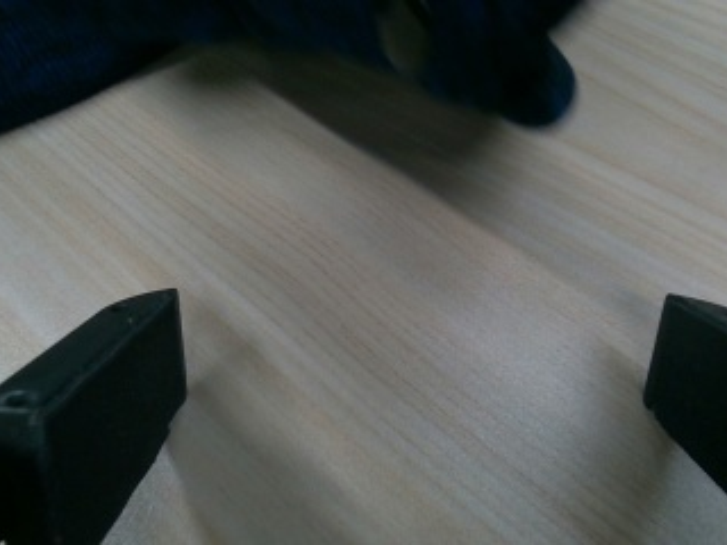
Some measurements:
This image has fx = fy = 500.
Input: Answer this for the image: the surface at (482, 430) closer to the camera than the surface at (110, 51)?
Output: Yes
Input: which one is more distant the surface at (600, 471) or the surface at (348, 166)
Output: The surface at (348, 166)
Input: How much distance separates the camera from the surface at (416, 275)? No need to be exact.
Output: 114 mm
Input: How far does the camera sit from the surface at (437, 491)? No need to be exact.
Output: 94 mm
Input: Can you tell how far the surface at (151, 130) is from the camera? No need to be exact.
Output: 133 mm
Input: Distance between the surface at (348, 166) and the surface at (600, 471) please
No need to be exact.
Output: 89 mm
